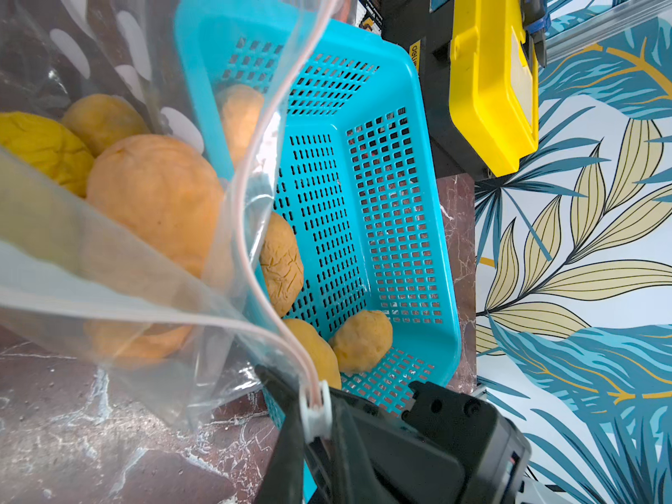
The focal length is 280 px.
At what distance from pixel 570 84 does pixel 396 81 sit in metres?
0.592

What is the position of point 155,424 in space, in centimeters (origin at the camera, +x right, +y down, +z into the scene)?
(-14.4, 12.8, 21.4)

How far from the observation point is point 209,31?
0.523 ft

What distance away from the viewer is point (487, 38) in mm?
314

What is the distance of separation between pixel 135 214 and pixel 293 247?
14.1 centimetres

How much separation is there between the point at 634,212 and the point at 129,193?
0.799 m

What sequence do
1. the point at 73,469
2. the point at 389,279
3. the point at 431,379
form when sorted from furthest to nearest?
the point at 389,279, the point at 431,379, the point at 73,469

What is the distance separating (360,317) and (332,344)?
4.3 centimetres

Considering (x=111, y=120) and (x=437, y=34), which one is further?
(x=437, y=34)

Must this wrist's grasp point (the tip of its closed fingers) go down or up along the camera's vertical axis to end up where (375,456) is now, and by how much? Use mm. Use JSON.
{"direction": "down", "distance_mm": 18}

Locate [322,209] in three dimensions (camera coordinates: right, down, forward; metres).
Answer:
(-0.018, -0.049, 0.349)

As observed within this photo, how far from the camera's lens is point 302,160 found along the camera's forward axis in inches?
12.98

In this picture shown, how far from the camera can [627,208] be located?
580 mm

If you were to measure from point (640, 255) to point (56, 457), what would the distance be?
851mm

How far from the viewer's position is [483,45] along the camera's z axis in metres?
0.314

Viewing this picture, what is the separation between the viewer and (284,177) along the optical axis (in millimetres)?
310

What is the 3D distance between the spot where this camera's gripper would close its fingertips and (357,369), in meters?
0.234

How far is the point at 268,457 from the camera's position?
0.284 meters

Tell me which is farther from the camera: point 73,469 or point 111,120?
point 73,469

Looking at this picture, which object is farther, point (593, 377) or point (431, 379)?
point (593, 377)

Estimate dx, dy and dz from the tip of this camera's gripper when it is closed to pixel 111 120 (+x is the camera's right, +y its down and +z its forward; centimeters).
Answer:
(-12.7, -12.3, 6.2)

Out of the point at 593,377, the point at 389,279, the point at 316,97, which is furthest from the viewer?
the point at 593,377

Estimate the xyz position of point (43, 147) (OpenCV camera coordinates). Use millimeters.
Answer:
(-139, -47, 124)

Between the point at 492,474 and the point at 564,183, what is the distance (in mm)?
727

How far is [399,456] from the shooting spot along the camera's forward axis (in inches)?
4.07

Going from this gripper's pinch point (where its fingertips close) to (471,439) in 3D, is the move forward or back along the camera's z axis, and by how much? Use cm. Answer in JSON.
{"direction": "forward", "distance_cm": 2.6}

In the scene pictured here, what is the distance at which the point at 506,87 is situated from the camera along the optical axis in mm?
298
